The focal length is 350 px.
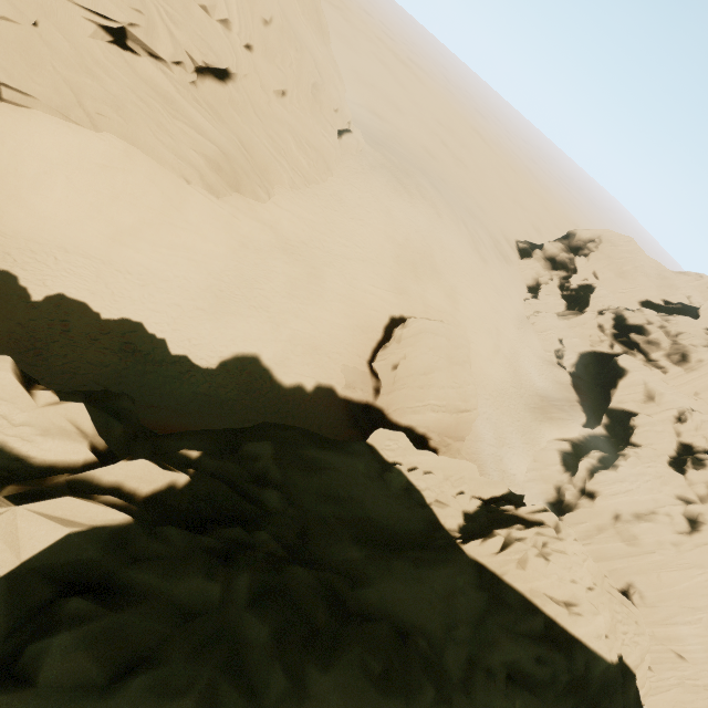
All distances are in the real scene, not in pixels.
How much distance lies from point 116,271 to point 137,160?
6360 mm

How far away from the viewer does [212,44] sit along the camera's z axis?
20359 millimetres

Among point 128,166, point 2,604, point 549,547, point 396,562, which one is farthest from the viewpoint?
point 128,166

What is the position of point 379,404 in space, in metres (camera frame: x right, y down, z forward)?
(1.84, 3.56, 25.03)

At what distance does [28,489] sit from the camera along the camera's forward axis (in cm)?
511

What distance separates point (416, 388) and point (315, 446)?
514 inches

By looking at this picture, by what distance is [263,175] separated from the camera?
86.2 feet

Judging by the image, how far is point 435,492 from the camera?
48.8ft

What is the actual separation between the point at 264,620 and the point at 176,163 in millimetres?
23612

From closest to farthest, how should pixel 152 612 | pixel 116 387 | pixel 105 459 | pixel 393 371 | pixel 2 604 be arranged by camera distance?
1. pixel 2 604
2. pixel 152 612
3. pixel 105 459
4. pixel 116 387
5. pixel 393 371

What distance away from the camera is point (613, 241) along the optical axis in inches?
2594

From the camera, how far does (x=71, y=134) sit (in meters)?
18.1

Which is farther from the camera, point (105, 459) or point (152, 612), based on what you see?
point (105, 459)

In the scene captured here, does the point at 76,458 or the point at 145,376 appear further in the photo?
the point at 145,376

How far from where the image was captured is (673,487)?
31.7 meters

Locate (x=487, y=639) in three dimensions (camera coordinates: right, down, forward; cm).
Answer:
(392, 841, 1041)

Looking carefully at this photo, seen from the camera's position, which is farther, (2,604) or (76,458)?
(76,458)

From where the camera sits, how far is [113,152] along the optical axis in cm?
1916

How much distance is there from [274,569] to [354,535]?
12.6 feet

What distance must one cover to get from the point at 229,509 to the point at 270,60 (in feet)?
99.1

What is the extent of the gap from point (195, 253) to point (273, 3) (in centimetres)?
1796

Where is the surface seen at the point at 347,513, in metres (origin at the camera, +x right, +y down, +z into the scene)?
(-0.20, 5.31, 11.77)

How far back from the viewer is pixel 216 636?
5.66 meters
